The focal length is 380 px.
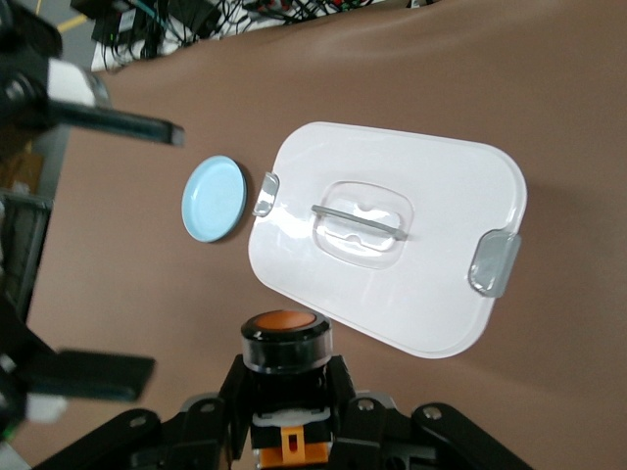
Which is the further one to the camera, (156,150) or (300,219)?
(156,150)

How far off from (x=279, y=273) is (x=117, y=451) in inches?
16.14

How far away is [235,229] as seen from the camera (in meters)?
0.764

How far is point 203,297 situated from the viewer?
78.3cm

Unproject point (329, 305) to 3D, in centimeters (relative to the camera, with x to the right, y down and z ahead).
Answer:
(1.7, 8.3, 45.9)

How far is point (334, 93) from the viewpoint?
693 mm

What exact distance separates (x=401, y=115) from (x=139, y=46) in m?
0.815

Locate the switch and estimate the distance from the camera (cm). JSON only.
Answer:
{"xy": [287, 343], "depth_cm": 13.1}

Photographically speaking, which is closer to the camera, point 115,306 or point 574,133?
point 574,133

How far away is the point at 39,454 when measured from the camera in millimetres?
998

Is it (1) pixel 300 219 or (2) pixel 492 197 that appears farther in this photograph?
(1) pixel 300 219

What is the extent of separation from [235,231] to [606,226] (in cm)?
60.0

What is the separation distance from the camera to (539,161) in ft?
1.648

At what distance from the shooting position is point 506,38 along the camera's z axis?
1.805ft

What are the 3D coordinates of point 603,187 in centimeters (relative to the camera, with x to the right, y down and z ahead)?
(35.4, -6.0, 46.1)

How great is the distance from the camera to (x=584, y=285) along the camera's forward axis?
0.455 metres

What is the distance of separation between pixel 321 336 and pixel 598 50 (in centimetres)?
57.6

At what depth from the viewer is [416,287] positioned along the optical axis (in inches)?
15.99
